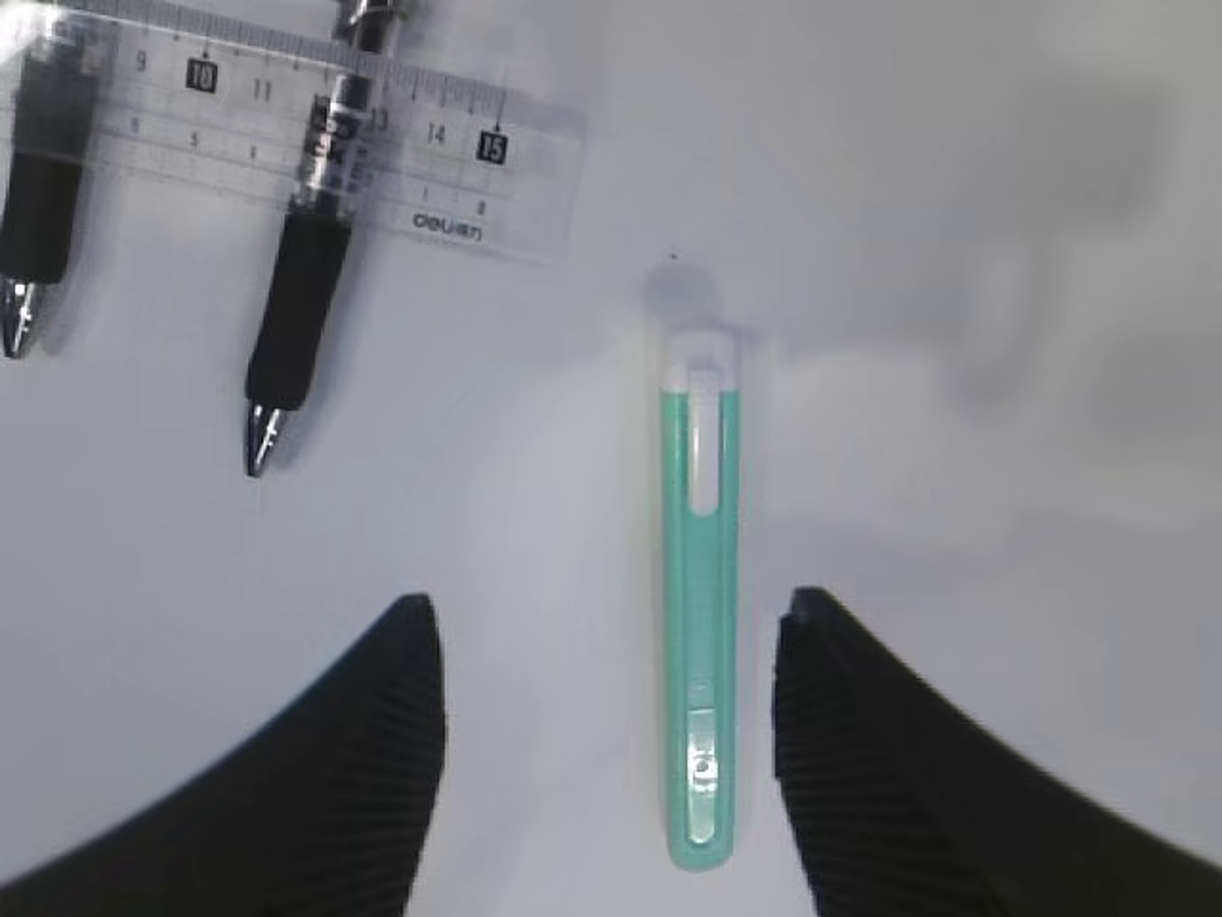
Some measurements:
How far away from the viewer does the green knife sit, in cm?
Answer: 19.6 centimeters.
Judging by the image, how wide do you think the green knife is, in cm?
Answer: 1.5 centimeters.
